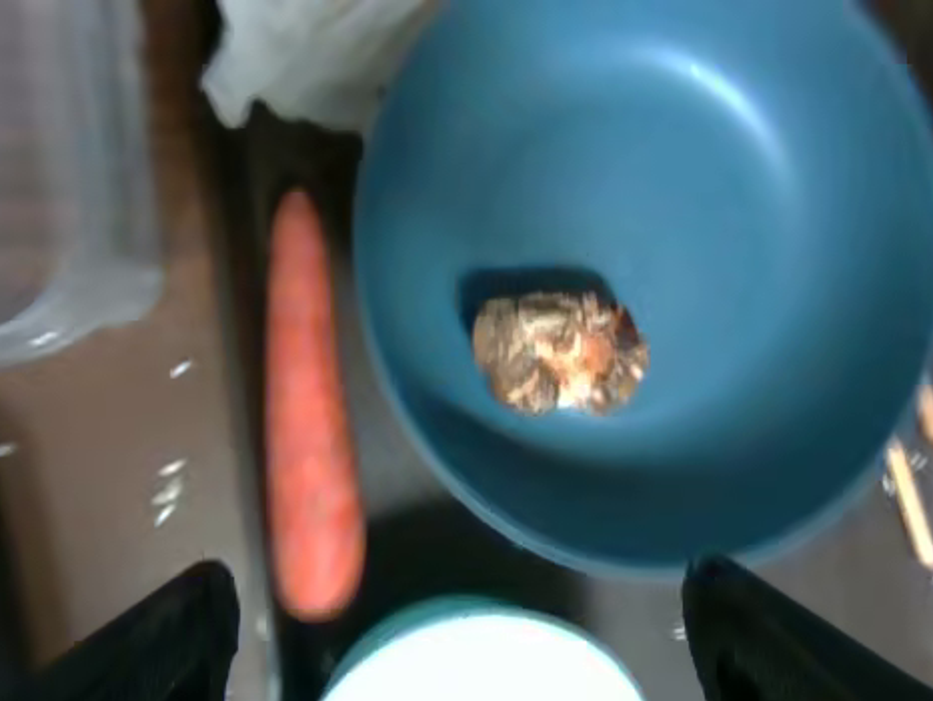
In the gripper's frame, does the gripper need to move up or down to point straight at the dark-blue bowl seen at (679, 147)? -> up
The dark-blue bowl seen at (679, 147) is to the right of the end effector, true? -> yes
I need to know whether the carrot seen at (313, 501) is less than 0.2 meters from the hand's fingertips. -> yes
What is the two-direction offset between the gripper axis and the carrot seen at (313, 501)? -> left by 0.05 meters and down by 0.05 meters
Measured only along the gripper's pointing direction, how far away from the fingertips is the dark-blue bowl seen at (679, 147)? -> 0.19 meters
